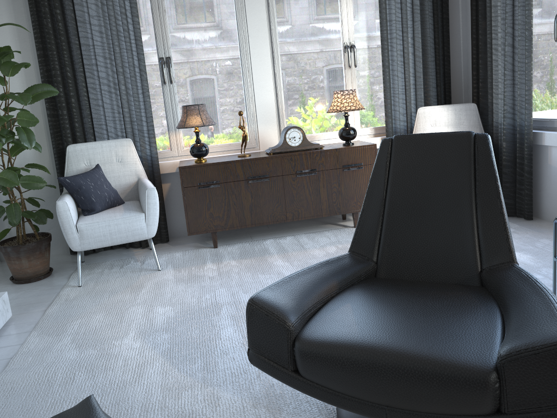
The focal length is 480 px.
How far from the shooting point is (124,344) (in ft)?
6.91

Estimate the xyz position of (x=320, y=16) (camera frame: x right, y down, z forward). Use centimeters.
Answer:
(32, -134, 373)

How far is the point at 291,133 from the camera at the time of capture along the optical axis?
3407 millimetres

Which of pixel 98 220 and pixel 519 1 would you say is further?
pixel 519 1

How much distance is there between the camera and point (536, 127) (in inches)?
132

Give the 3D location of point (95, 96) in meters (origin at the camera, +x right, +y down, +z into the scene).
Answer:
(-1.30, -0.66, 3.41)

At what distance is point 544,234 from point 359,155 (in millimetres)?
1278

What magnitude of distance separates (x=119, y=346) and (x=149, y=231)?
100 centimetres

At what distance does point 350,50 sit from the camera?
12.2 ft

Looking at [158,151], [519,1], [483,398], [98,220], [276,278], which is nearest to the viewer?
[483,398]

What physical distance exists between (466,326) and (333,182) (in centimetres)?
222

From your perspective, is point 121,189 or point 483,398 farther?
point 121,189

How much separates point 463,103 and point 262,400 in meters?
2.83

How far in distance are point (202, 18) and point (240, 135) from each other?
35.6 inches

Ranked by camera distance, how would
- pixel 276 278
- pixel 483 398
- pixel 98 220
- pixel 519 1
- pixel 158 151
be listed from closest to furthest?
pixel 483 398 < pixel 276 278 < pixel 98 220 < pixel 519 1 < pixel 158 151

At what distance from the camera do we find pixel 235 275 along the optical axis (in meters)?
2.80

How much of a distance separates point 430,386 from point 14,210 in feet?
8.65

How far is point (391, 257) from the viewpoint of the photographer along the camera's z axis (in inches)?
66.1

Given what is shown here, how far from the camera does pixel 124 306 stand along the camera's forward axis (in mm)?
2520

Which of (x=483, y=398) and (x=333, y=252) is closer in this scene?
(x=483, y=398)

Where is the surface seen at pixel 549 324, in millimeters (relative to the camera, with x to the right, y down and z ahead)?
(608, 302, 1083)

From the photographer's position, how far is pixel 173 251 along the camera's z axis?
11.2ft

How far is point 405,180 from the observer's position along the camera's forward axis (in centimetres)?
170
